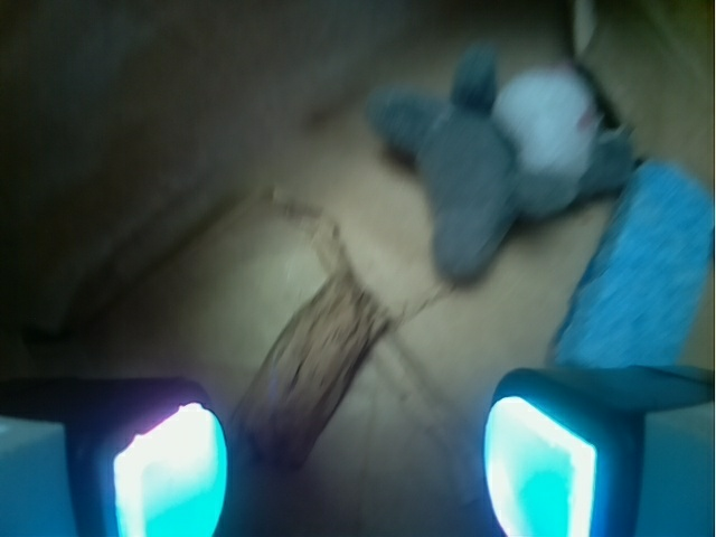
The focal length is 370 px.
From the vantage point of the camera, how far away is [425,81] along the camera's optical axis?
0.12 metres

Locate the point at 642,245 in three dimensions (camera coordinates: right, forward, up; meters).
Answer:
(0.082, 0.094, 0.008)

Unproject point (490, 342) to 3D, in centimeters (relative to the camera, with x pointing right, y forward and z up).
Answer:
(4.4, 10.7, -2.0)

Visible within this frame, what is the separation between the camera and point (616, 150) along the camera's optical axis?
3.99 inches

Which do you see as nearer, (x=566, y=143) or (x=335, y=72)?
(x=566, y=143)

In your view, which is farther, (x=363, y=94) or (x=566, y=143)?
(x=363, y=94)

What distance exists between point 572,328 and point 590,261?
2.1 centimetres

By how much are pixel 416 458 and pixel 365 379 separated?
2.7cm

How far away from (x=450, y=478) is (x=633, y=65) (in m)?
0.14

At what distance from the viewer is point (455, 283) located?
0.11 metres

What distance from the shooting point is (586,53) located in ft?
0.36

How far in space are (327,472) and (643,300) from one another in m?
0.10

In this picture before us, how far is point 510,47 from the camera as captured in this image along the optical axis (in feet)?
0.37

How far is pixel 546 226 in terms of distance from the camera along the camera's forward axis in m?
0.11

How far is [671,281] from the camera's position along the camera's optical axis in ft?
0.30

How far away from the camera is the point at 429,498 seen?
0.10m

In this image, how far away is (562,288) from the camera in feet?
0.35

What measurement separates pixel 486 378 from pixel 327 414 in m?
0.05

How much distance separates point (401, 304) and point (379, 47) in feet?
0.28

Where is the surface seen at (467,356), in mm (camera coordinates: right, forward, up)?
(37, 107, -24)
